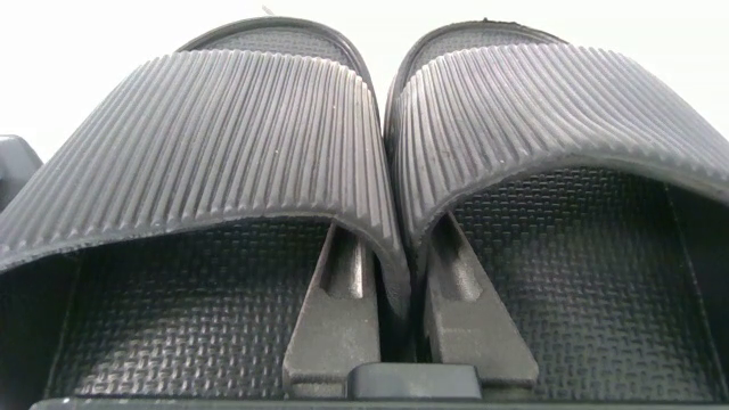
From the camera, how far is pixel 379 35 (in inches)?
14.43

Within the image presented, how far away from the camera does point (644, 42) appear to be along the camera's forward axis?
358 millimetres

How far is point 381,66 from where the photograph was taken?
0.352m

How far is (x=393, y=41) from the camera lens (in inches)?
14.28

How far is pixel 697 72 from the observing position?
346 mm

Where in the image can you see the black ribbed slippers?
(285,125)

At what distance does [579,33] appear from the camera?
366 millimetres

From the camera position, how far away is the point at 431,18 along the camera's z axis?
37.7 centimetres
